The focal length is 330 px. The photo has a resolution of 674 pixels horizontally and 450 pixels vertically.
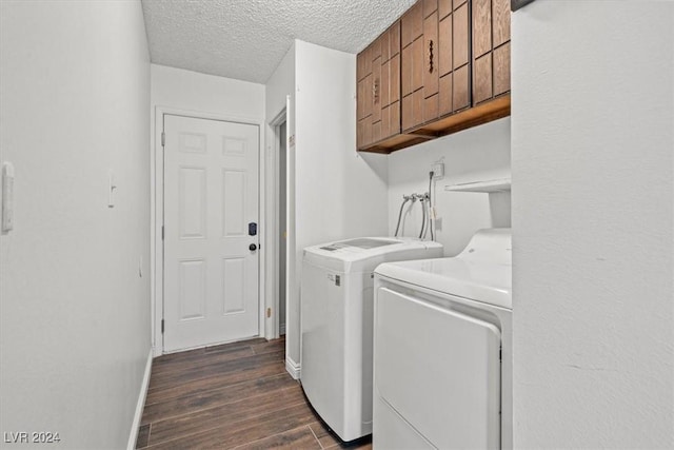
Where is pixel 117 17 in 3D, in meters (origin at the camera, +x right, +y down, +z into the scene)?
(-0.85, -0.80, 1.26)

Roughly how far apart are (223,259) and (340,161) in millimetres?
1421

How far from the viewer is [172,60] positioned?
8.89 feet

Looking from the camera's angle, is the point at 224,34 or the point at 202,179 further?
the point at 202,179

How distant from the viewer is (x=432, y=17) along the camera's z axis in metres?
1.77

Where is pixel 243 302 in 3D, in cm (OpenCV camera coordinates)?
(-88, 73, 307)

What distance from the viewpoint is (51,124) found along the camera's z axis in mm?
637

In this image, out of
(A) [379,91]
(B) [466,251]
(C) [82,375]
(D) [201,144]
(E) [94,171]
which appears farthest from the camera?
(D) [201,144]

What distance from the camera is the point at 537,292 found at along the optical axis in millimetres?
546

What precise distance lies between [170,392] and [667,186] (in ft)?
8.41

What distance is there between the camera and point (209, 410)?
1939 mm

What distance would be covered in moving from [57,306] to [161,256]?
2.32 metres

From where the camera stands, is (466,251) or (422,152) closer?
(466,251)

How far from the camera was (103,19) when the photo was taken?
1053mm

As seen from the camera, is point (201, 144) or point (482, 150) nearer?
point (482, 150)

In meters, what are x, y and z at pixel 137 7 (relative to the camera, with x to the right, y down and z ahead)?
(-1.11, -1.21, 1.83)

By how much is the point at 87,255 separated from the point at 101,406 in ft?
1.57

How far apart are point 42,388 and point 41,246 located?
254 millimetres

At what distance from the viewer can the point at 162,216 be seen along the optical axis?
280cm

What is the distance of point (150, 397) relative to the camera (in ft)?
6.82

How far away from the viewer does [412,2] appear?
200 centimetres

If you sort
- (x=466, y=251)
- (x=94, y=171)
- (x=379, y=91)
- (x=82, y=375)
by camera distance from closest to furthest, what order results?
1. (x=82, y=375)
2. (x=94, y=171)
3. (x=466, y=251)
4. (x=379, y=91)

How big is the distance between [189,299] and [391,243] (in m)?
1.98
